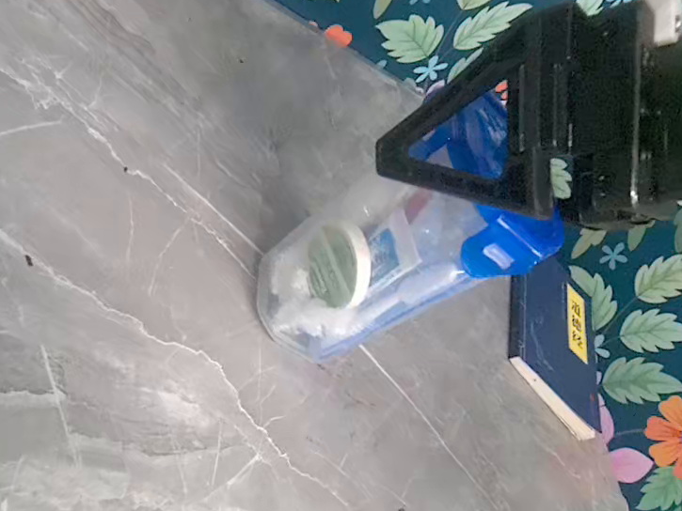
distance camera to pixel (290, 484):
335mm
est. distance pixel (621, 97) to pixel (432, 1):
426mm
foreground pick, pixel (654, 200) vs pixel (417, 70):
pixel (654, 200)
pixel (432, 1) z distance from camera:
642mm
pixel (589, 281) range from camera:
830mm
